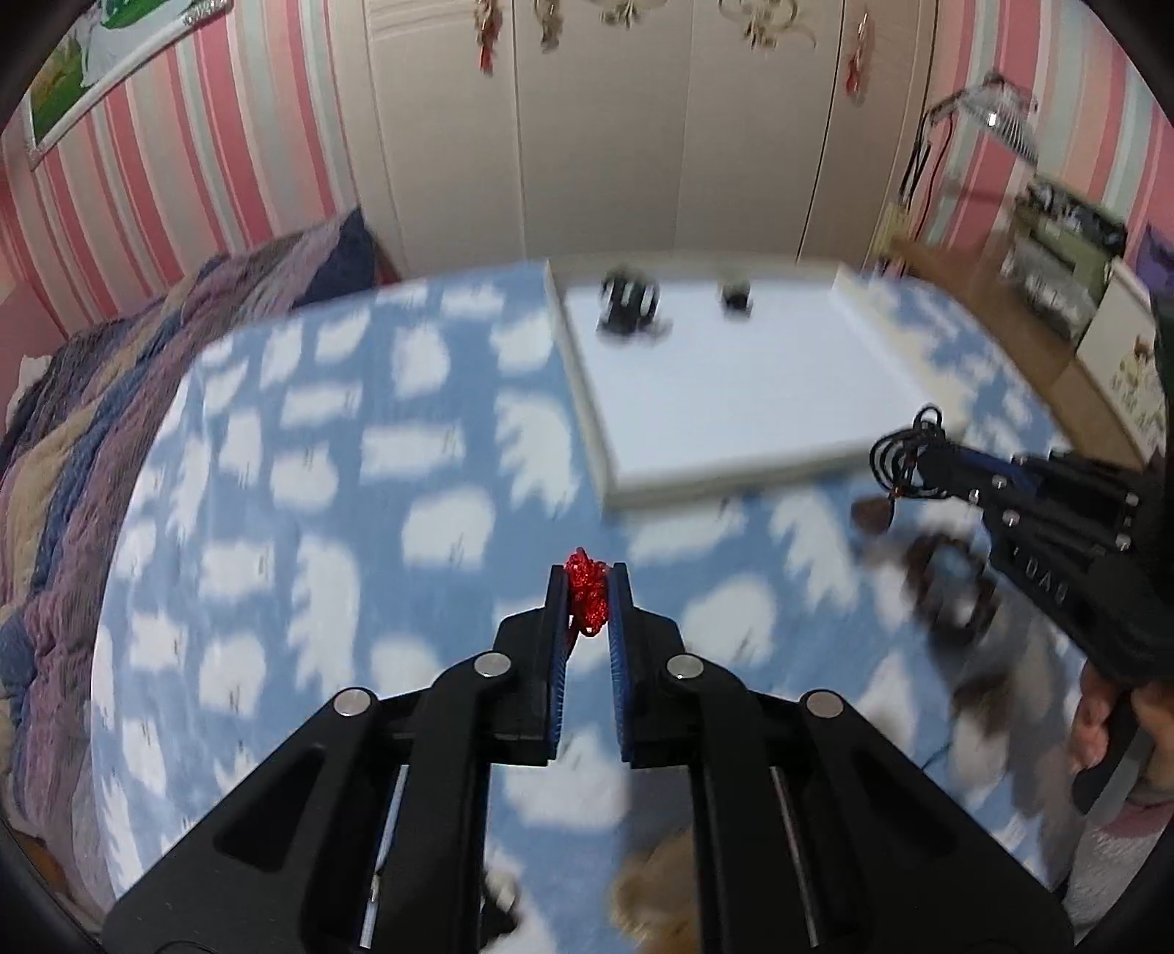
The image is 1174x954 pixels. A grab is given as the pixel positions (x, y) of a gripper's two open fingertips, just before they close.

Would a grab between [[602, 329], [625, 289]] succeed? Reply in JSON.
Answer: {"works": true}

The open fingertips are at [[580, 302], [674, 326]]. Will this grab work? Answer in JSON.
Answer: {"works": true}

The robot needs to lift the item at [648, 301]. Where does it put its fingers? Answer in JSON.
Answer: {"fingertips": [[594, 297], [658, 329]]}

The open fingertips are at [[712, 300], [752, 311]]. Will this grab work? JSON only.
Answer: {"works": true}

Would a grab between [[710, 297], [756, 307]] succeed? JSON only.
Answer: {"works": true}

